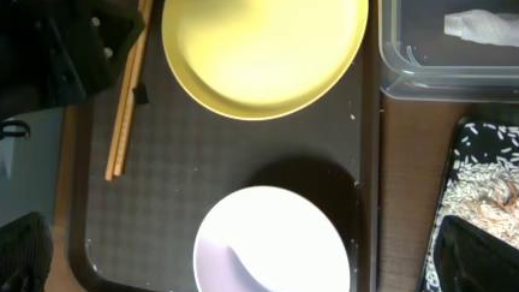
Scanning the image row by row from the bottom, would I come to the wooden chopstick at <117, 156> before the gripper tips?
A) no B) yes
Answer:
A
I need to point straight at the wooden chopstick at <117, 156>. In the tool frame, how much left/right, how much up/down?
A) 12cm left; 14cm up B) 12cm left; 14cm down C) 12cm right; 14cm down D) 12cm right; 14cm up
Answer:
B
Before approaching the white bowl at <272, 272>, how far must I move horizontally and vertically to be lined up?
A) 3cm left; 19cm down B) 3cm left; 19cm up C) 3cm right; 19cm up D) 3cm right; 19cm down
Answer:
D
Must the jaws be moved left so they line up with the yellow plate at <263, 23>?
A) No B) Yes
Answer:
A
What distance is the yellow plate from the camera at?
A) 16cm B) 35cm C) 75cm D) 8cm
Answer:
B
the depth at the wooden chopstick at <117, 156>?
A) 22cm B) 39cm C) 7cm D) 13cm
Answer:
B
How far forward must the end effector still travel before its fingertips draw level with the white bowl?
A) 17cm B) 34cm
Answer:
A
